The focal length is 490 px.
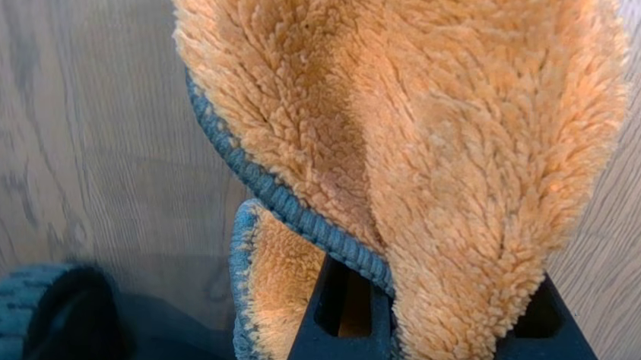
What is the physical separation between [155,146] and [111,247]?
13.2 centimetres

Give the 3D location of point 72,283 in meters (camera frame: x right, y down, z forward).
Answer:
(-0.235, 0.099, 0.492)

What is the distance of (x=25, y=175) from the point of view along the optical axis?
1.643 feet

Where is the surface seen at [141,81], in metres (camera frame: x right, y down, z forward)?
(-0.152, -0.084, 0.442)

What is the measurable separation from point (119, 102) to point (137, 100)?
1.6cm

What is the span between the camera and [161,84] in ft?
1.445

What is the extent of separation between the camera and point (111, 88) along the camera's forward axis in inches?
17.64

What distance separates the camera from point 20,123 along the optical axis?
476 millimetres

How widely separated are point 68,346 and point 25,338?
48 millimetres

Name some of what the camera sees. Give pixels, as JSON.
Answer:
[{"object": "orange cloth", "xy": [418, 102]}]

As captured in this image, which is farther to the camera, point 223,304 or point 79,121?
point 223,304

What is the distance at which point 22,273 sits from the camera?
478 millimetres

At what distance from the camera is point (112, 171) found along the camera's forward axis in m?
0.485

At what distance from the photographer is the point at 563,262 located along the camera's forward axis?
1.480 ft

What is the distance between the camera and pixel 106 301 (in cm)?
53.8

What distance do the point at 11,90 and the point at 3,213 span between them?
13.7cm
